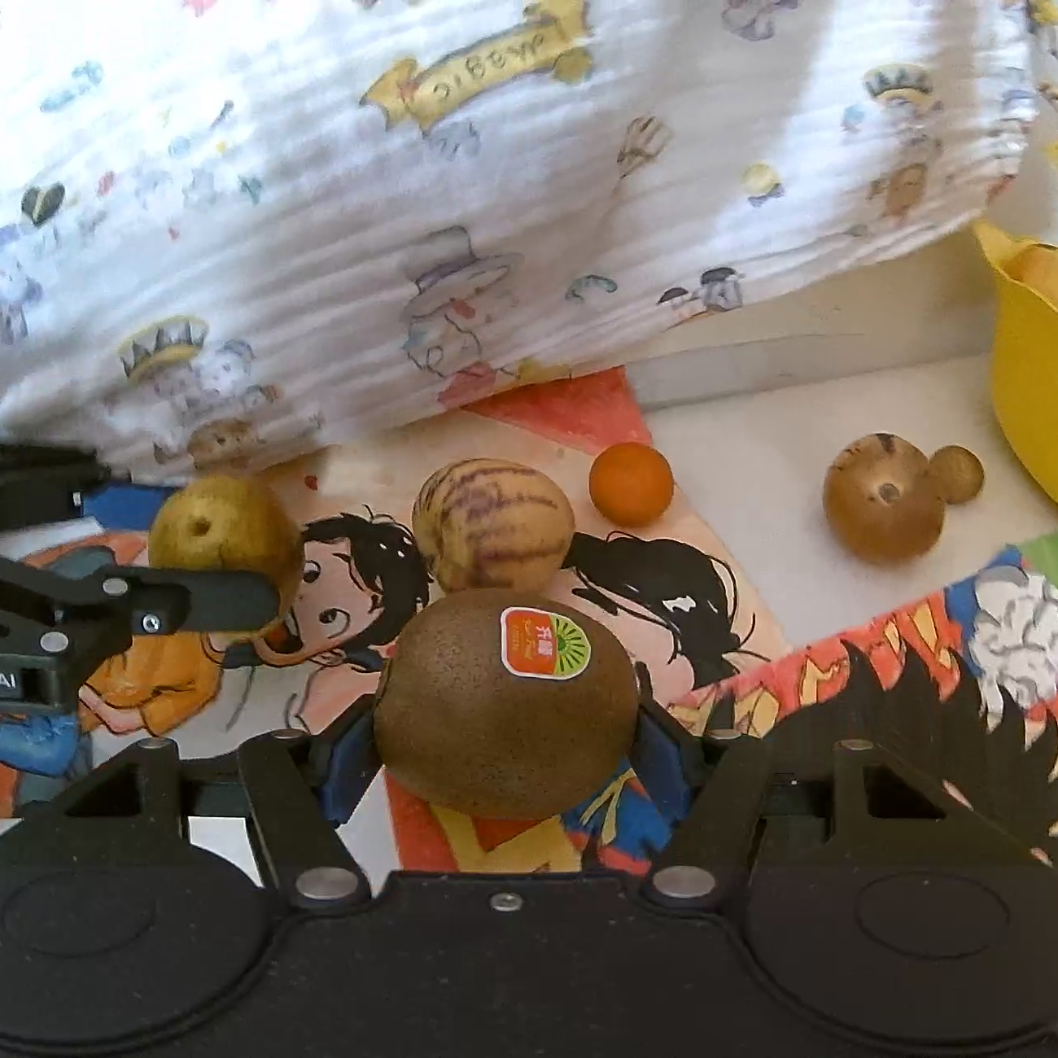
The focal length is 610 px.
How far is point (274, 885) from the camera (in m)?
0.06
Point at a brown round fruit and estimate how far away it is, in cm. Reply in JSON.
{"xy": [883, 509], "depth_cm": 18.9}
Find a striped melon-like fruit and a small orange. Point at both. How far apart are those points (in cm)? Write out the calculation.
Striped melon-like fruit: pixel (492, 526), depth ≈ 19.0 cm
Small orange: pixel (631, 483), depth ≈ 22.5 cm
Gap in the image plane ≈ 5.4 cm
Depth gap = 22.5 - 19.0 = 3.5 cm
Straight-line distance = √(gap in the image plane² + depth gap²) = √(5.4² + 3.5²) = 6.4 cm
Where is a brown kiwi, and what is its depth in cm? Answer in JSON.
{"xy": [504, 705], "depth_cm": 11.6}
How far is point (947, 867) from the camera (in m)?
0.05
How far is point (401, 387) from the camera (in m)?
0.22
